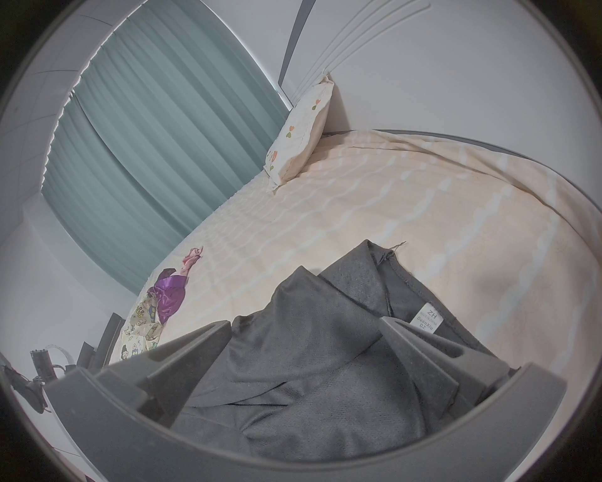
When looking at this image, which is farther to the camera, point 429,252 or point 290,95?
point 290,95

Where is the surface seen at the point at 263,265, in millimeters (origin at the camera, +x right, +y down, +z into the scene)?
(-69, 46, 298)

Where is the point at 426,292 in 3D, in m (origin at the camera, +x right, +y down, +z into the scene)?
(0.112, 0.046, 0.117)

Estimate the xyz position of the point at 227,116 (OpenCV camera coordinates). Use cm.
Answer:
(-62.4, -106.8, 111.0)

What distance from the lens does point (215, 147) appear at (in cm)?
122.4

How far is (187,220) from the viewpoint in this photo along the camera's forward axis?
1.484 meters

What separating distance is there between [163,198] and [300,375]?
6.197 feet

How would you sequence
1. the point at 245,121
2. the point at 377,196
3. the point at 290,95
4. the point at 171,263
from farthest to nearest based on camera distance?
the point at 245,121 > the point at 171,263 > the point at 290,95 > the point at 377,196

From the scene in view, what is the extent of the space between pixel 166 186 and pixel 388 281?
1871 mm

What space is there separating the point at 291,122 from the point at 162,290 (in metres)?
0.729

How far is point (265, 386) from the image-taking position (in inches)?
5.20

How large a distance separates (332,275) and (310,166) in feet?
1.503

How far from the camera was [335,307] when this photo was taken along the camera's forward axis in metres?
0.157

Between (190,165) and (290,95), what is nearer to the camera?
(290,95)

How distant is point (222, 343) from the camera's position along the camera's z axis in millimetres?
76

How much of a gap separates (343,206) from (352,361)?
0.793ft

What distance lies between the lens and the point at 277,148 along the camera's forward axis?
572 millimetres

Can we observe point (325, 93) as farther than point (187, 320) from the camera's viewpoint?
Yes

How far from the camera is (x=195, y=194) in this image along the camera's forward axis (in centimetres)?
138.7

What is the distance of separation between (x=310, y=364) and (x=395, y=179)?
0.999 ft

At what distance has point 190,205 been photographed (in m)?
1.422

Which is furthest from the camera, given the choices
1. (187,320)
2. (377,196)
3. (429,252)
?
(187,320)

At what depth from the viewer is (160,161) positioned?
112.6 centimetres
